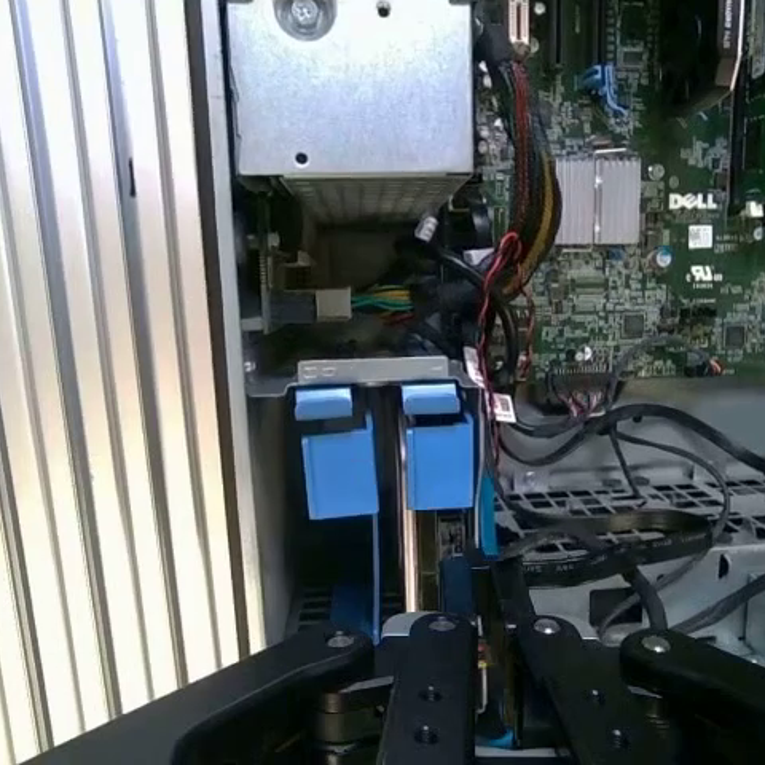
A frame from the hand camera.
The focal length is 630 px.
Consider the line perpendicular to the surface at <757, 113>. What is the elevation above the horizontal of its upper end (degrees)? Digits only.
6
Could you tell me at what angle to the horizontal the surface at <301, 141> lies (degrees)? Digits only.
2
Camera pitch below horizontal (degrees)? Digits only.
82
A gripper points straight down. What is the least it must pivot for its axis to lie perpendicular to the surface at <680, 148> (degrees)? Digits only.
2
